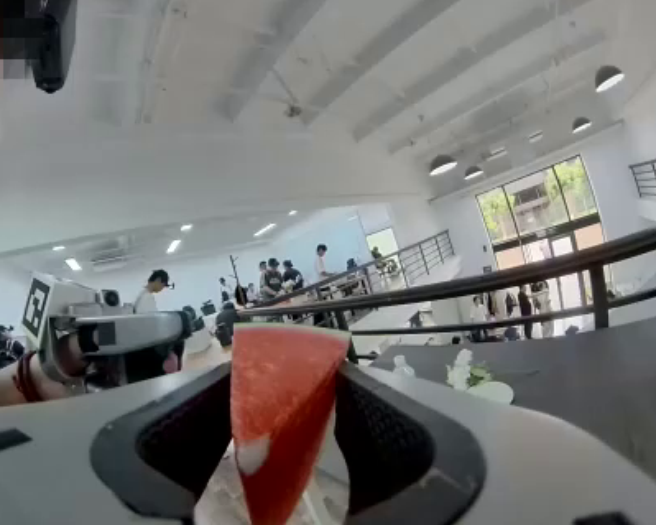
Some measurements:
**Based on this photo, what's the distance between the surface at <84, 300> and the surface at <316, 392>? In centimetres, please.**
26.8 centimetres

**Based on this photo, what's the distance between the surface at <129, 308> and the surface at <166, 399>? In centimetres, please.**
24.7 centimetres

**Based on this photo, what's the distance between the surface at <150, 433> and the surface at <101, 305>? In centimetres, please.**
24.6 centimetres

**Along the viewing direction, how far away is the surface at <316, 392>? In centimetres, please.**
8.4 centimetres

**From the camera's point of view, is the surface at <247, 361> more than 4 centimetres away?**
yes

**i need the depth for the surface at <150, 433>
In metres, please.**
0.047 metres

